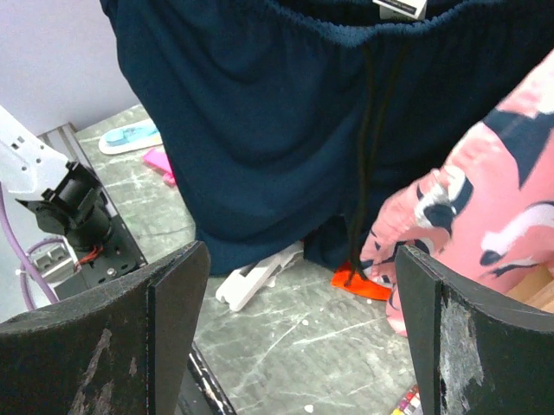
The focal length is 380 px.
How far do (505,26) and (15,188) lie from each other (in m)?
0.54

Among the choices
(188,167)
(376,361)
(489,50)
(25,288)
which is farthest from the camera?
(25,288)

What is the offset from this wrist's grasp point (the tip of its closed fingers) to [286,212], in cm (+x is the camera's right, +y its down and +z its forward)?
(0.1, -1.3, 26.1)

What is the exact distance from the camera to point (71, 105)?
782mm

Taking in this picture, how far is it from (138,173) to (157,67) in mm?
431

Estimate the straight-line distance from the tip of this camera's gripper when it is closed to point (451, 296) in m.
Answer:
0.07

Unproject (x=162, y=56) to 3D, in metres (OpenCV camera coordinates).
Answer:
(-0.088, -0.118, 0.301)

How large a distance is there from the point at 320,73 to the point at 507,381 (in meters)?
0.25

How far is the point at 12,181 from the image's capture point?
0.48m

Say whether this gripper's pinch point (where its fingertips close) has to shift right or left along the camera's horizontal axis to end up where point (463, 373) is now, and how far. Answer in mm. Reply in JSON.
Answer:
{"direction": "right", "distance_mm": 30}

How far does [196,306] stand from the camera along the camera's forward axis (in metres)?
0.14

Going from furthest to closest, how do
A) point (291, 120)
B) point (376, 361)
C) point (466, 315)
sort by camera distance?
point (376, 361)
point (291, 120)
point (466, 315)

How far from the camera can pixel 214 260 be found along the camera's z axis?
549 millimetres

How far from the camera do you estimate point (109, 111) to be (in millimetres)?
834

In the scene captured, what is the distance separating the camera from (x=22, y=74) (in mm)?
700

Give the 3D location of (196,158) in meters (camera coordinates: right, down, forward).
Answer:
(-0.078, -0.048, 0.381)

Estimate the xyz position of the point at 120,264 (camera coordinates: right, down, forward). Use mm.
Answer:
(-232, 86, 590)

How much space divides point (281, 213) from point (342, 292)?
0.19 meters

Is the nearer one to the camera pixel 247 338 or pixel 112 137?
pixel 247 338

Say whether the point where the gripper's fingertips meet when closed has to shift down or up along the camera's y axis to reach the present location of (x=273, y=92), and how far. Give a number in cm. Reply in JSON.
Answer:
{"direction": "up", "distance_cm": 11.0}

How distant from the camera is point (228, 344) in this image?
0.51 m

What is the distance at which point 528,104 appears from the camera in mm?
157

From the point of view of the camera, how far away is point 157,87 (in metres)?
0.32

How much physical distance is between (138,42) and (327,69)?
0.15m

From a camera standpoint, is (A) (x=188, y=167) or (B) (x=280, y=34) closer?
(B) (x=280, y=34)

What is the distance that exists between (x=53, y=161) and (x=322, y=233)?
35.4 cm

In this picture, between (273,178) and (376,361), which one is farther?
(376,361)
